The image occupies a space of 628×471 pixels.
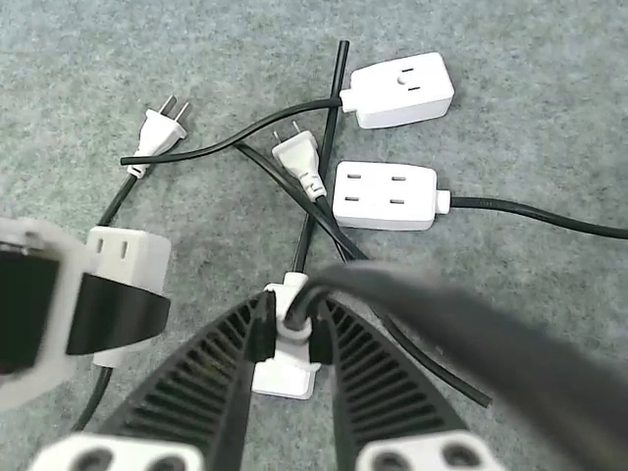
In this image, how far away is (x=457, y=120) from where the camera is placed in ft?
0.801

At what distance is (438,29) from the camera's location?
0.868ft

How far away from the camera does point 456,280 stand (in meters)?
0.217

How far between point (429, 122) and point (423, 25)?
6.7 centimetres

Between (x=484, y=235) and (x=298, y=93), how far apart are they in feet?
0.442

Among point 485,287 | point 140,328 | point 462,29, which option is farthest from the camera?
point 462,29

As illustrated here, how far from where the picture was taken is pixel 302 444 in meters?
0.205

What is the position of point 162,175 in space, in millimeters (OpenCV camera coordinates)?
(-94, -36, 260)

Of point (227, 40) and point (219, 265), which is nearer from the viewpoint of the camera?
point (219, 265)

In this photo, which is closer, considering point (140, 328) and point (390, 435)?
point (390, 435)

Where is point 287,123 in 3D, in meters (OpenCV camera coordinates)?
(-0.021, -0.066, 0.259)

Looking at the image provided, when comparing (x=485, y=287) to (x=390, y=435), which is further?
(x=485, y=287)

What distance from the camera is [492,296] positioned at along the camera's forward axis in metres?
0.212

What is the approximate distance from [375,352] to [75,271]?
0.090 meters

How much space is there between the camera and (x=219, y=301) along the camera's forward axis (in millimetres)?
231

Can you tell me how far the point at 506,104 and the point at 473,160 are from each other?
0.039 m

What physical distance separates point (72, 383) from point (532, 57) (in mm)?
305

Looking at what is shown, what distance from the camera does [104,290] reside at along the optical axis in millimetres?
140

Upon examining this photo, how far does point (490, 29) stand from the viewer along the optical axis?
259 millimetres

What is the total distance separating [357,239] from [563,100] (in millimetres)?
134

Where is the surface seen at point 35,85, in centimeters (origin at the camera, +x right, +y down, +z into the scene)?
(-19.3, -10.1, 29.7)

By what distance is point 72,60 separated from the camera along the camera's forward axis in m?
0.299

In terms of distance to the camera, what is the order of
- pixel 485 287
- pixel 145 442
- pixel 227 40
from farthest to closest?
1. pixel 227 40
2. pixel 485 287
3. pixel 145 442
